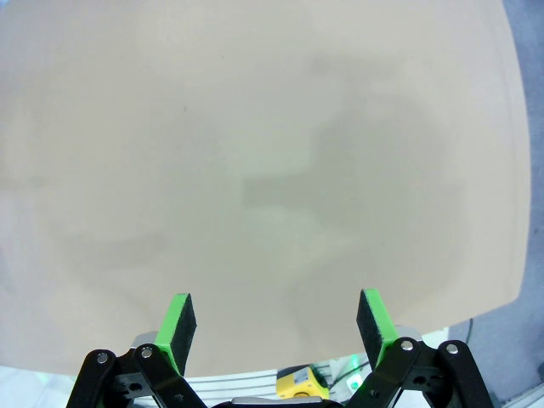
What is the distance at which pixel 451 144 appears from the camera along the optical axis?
0.28m

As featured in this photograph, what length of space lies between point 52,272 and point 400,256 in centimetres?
44.9

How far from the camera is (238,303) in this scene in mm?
344

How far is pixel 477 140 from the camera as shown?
276 mm

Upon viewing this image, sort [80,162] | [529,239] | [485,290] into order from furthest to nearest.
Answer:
[529,239] → [485,290] → [80,162]

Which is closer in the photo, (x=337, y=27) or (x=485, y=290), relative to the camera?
(x=337, y=27)

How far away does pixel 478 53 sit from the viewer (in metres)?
0.25

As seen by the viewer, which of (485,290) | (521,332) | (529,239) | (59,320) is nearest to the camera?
(485,290)

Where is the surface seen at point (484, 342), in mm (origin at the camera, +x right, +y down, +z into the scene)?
(1298, 802, 1444)

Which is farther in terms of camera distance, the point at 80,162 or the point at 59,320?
the point at 59,320

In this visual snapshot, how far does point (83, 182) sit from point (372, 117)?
1.038ft

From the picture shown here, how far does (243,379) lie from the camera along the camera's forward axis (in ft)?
1.84

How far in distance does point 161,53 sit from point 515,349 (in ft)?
8.05

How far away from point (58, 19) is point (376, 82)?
362mm

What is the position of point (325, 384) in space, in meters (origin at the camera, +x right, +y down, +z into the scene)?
(0.108, 0.348, 0.544)

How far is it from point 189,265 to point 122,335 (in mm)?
167

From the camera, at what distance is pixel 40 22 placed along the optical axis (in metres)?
0.24

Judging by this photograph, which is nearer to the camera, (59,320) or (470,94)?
(470,94)

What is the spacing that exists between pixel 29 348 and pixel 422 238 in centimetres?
67.0

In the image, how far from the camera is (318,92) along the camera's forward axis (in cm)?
27.0

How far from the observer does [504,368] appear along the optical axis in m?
1.54

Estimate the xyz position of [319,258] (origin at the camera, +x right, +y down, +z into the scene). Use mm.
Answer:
(50, 51, 323)

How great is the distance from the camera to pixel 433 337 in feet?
1.65
